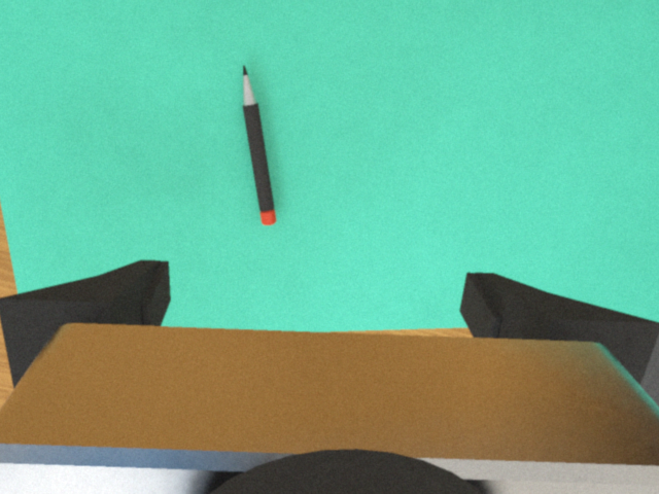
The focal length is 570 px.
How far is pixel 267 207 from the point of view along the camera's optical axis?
0.310 m

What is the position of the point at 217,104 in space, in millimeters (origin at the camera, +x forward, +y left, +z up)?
(298, 59, 76)

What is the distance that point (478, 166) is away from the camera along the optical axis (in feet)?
1.058

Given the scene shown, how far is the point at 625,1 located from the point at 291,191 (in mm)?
196

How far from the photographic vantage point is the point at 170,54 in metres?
0.287

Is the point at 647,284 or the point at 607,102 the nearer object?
the point at 607,102

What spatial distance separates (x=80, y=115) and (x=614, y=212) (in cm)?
30.2

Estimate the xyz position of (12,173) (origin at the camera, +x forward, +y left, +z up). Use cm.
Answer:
(29.8, 17.3, 4.0)

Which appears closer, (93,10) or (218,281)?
(93,10)

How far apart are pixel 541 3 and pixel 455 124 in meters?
0.071

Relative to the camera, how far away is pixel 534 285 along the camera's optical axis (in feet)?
1.149

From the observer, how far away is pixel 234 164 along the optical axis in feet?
1.013

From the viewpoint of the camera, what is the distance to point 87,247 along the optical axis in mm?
316

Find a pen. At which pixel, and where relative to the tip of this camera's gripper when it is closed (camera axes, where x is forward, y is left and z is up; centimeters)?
(257, 152), offset (14.3, 3.4, 6.1)

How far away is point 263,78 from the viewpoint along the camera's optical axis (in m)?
0.296

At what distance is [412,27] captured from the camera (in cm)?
29.5

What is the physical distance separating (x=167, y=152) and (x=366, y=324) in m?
0.154
